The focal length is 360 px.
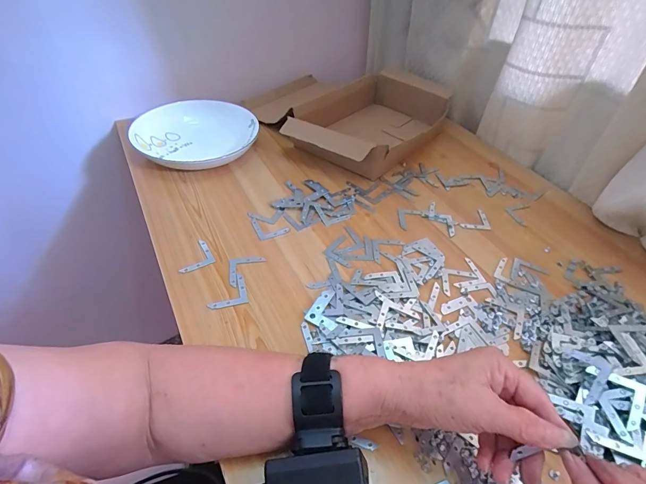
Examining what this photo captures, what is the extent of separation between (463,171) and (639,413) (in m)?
0.416

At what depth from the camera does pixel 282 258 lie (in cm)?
44.4

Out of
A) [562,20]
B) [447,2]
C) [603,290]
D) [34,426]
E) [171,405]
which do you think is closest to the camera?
[34,426]

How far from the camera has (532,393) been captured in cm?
24.5

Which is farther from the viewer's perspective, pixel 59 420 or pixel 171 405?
pixel 171 405

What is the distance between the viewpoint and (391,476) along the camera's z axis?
0.282 metres

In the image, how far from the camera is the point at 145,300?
2.027 ft

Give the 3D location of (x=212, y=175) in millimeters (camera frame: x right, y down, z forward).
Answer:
(-174, -104, 564)

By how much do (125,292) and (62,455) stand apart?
1.512ft

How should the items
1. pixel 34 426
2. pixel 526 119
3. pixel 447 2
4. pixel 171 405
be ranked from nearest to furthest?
pixel 34 426, pixel 171 405, pixel 526 119, pixel 447 2

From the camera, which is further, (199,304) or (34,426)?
(199,304)

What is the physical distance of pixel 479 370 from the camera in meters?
0.247

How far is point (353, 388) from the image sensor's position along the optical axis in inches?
10.04

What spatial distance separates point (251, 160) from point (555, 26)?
0.501m

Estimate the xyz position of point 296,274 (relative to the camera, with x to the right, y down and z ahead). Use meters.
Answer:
(-0.031, 0.038, 0.424)

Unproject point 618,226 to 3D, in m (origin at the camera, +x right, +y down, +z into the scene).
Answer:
(0.429, -0.022, 0.520)

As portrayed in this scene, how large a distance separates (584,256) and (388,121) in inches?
17.42

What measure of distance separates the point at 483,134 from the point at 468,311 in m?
0.453

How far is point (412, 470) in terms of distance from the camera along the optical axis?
286mm

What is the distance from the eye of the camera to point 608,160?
0.510 m

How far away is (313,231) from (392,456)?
0.281 metres

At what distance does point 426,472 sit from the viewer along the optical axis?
286 mm

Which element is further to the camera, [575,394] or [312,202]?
[312,202]
